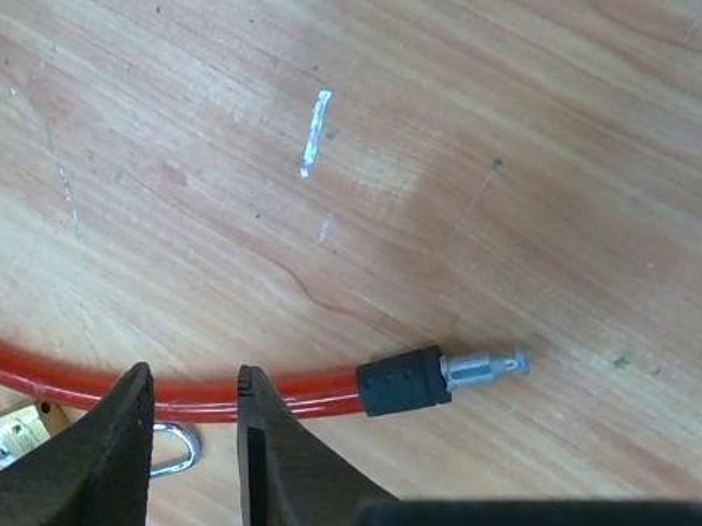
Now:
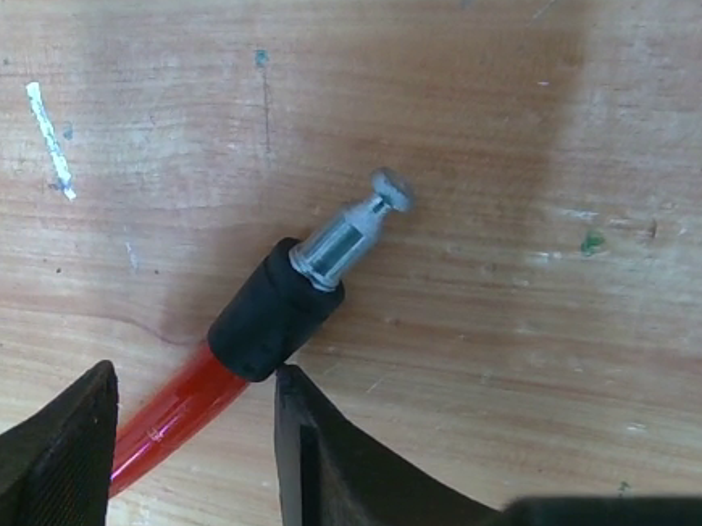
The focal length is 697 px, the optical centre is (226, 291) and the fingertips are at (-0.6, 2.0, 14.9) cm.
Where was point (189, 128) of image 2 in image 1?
[420, 177]
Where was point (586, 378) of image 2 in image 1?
[574, 435]
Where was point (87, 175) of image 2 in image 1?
[326, 167]
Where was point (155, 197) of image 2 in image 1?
[366, 206]
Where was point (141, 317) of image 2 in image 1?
[301, 273]
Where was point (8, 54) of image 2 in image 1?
[322, 64]
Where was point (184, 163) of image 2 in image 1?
[402, 196]
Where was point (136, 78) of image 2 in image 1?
[405, 129]
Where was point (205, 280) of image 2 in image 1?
[366, 272]
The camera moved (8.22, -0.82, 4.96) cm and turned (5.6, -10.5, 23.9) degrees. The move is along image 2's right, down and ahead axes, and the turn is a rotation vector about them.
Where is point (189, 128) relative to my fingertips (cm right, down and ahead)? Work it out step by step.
Same point in image 1: (420, 177)
Lens distortion: small
With the camera's turn undone = (420, 177) rotated by (-5.6, 10.5, -23.9) degrees = (505, 141)
Shift in x = 505 - 189 = 316 px
Pixels from centre = 505 - 226 = 279 px
Depth = (focal length * move right - pixels from centre * move ahead) / shift = (697 * 8.22 - 279 * 4.96) / 316 = (5729.34 - 1383.84) / 316 = 4345.5 / 316 = 13.8 cm
Right of the camera = (x - centre x) * depth / focal length = (189 - 226) * 13.8 / 697 = -0.7 cm
Down from the camera = (y - centre y) * depth / focal length = (128 - 291) * 13.8 / 697 = -3.2 cm
From the fingertips = (right, down, depth) - fingertips = (-0.7, -3.2, 13.8) - (-0.6, 2.0, 14.9) = (-0.1, -5.2, -1.1) cm
Between the fingers? no
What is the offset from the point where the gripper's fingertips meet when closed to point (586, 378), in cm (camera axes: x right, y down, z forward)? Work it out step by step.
Same point in image 1: (574, 435)
Lens distortion: small
With the camera's turn undone = (574, 435) rotated by (-5.6, 10.5, -23.9) degrees = (806, 323)
Shift in x = 806 - 586 = 220 px
Pixels from centre = 806 - 226 = 580 px
Depth = (focal length * move right - pixels from centre * move ahead) / shift = (697 * 8.22 - 580 * 4.96) / 220 = (5729.34 - 2876.8) / 220 = 2852.54 / 220 = 13.0 cm
Right of the camera = (x - centre x) * depth / focal length = (586 - 226) * 13.0 / 697 = 6.7 cm
Down from the camera = (y - centre y) * depth / focal length = (378 - 291) * 13.0 / 697 = 1.6 cm
From the fingertips = (right, down, depth) - fingertips = (6.7, 1.6, 13.0) - (-0.6, 2.0, 14.9) = (7.3, -0.4, -1.9) cm
Between the fingers? no
